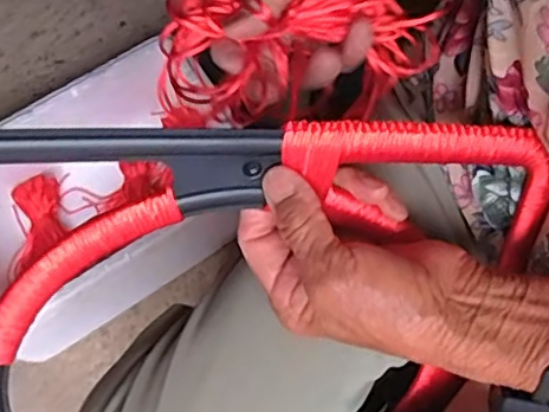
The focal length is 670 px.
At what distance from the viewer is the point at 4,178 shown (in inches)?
32.44

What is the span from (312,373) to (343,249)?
0.10 m

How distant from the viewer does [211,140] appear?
304 millimetres

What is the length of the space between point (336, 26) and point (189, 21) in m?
0.08

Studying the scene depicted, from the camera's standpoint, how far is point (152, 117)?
2.891 feet

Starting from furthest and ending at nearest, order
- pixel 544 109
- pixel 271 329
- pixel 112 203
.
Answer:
pixel 112 203 > pixel 271 329 > pixel 544 109

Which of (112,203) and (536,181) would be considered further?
(112,203)

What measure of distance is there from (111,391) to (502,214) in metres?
0.24

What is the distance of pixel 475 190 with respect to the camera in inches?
14.39

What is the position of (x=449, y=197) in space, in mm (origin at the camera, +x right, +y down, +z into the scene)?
(101, -5, 379)

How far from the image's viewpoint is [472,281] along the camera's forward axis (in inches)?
11.85

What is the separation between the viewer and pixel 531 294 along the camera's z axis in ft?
0.98

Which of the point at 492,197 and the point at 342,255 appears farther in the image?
the point at 492,197

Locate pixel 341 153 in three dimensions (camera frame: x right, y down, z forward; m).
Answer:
(0.032, -0.025, 0.312)

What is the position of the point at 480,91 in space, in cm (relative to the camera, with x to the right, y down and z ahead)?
(11.5, -6.3, 36.0)

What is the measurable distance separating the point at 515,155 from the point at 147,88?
57.1cm

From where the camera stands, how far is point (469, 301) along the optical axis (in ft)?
0.97

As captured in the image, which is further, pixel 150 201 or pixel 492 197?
pixel 492 197

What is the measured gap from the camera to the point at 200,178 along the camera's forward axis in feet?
1.03

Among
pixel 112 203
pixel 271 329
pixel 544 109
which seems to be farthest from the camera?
pixel 112 203

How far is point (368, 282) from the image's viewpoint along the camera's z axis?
0.936 ft

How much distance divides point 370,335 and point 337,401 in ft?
0.33

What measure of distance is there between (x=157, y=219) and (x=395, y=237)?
12.1cm
